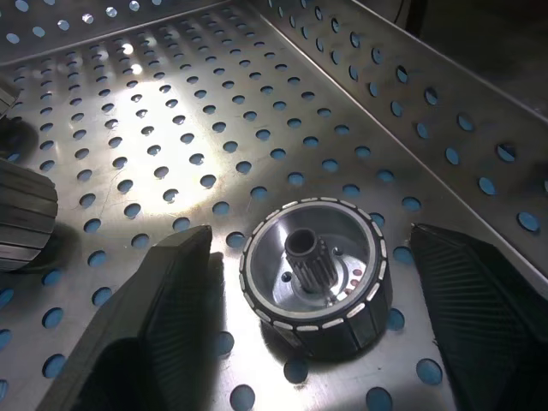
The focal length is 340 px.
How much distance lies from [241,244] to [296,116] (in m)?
0.07

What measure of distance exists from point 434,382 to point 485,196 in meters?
0.06

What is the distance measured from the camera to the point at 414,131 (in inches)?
4.89

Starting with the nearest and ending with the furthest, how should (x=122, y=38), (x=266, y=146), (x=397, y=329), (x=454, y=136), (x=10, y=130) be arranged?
1. (x=397, y=329)
2. (x=454, y=136)
3. (x=266, y=146)
4. (x=10, y=130)
5. (x=122, y=38)

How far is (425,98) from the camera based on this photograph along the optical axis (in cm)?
11.7

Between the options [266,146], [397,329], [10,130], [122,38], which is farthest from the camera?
[122,38]

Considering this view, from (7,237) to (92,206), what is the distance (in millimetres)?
33

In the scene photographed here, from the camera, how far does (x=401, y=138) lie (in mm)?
131

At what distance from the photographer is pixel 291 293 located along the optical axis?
8.7 centimetres

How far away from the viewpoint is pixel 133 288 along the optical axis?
0.227ft

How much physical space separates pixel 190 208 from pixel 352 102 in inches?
3.35

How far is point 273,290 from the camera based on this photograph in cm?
8.8

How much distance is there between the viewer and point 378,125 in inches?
5.45

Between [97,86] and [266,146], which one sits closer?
[266,146]

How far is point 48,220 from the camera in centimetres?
10.7

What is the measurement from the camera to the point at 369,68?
13.7 centimetres

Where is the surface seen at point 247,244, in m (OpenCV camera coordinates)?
(-0.007, 0.010, 0.092)

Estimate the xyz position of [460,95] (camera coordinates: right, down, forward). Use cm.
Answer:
(5.9, -3.6, 10.4)

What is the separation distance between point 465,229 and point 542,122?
3.6 cm

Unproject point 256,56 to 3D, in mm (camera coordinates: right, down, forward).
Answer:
(-9, -83, 181)

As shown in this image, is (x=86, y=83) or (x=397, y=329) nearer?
(x=397, y=329)

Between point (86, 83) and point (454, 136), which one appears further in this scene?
point (86, 83)

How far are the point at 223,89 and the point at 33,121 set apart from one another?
97 millimetres
